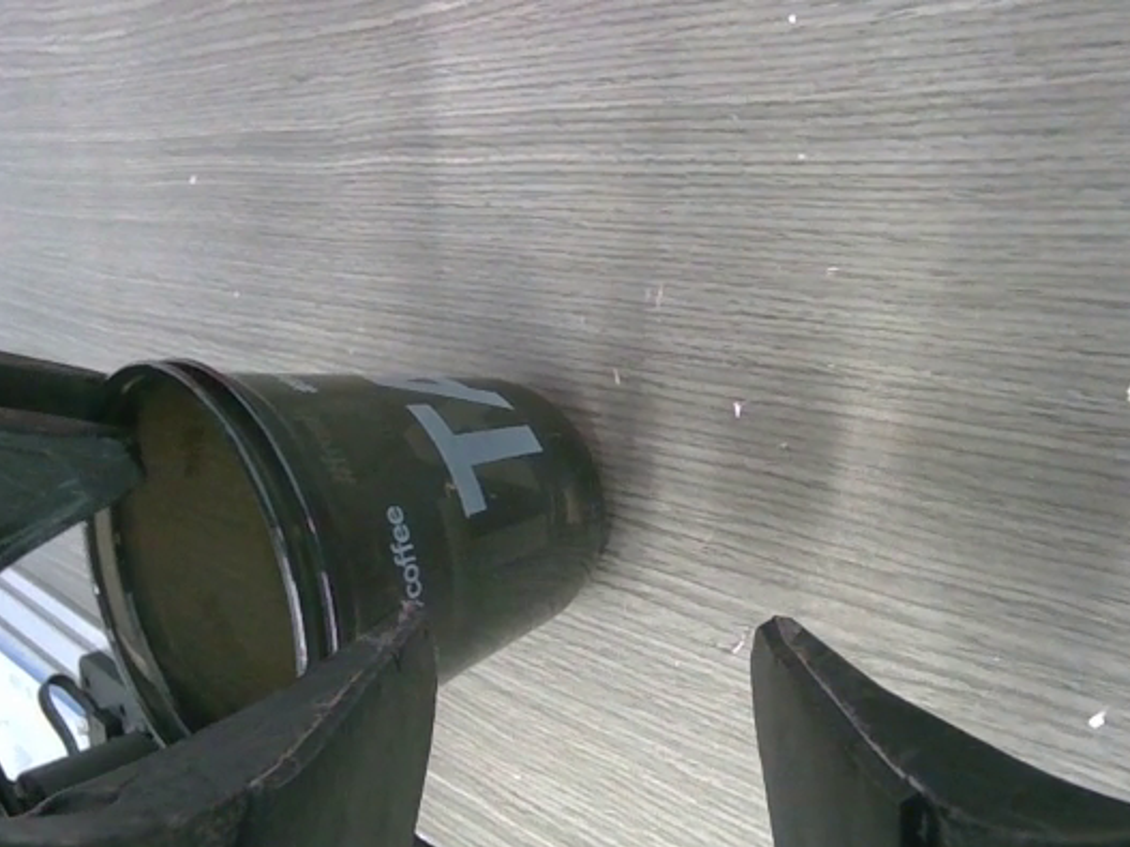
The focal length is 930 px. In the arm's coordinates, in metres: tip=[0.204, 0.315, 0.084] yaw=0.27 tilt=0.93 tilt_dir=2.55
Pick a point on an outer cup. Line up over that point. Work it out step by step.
Outer cup: at (346, 494)
Spot straight below the gripper: (813, 554)
Gap right in the image ≈ -0.048 m
Gap up in the image ≈ 0.019 m
Image right, in the arm's axes = (cos(yaw), sin(yaw)) = (cos(0.27), sin(0.27)) = (0.964, 0.267)
Image up, in the arm's axes = (-sin(yaw), cos(yaw)) = (-0.267, 0.964)
Move = gap right · image right + gap up · image up = -0.048 · (0.964, 0.267) + 0.019 · (-0.267, 0.964) = (-0.051, 0.005) m
New position = tip + move = (0.204, 0.315) + (-0.051, 0.005) = (0.153, 0.320) m
Distance to move = √((-0.051)² + 0.005²) = 0.051 m
Already lined up (within 0.02 m)? 0.051 ≥ 0.02, so no
